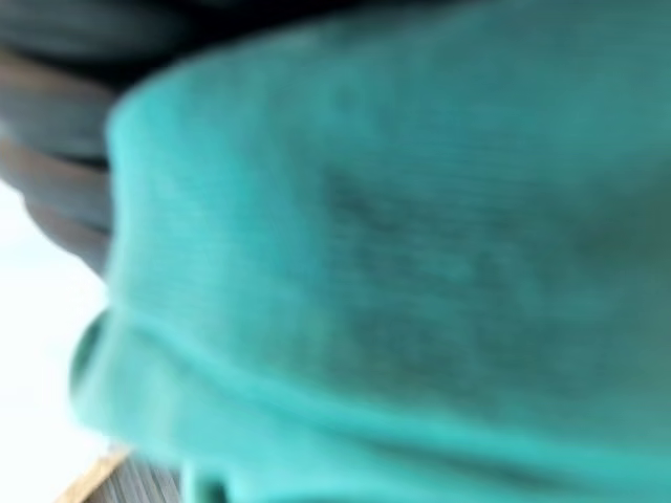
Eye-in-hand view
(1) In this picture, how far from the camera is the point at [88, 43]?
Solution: 4.9 cm
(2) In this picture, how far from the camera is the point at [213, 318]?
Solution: 5.3 cm
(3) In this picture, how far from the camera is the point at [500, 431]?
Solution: 4.5 cm
